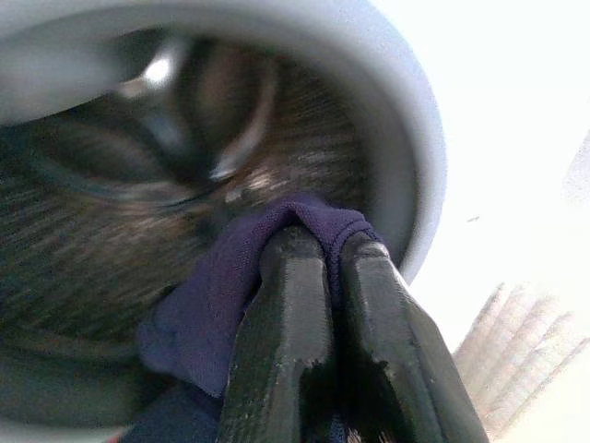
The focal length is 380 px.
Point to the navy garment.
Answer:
[230, 277]

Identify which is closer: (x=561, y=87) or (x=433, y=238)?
(x=561, y=87)

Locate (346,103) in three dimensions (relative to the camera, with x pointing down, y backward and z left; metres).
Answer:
(-0.070, -0.229, -0.029)

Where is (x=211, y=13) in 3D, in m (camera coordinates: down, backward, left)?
(-0.085, -0.155, 0.036)

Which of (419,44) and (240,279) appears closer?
(240,279)

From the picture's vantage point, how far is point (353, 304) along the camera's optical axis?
6.3cm

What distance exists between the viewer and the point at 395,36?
0.19 meters

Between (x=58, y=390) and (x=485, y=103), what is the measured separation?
37.3 cm

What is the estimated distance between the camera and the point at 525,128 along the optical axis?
257 mm

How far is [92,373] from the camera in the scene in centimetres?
31.8

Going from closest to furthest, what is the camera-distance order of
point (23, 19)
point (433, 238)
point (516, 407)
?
point (23, 19) < point (433, 238) < point (516, 407)

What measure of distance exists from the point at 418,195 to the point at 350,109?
8.2 centimetres

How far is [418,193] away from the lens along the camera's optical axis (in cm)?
26.6

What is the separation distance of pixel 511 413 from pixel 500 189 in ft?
1.44

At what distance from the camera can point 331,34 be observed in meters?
0.18

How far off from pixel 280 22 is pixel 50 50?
0.10 meters

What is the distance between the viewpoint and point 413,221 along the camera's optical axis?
0.28 metres

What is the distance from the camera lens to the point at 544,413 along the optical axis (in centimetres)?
49.8
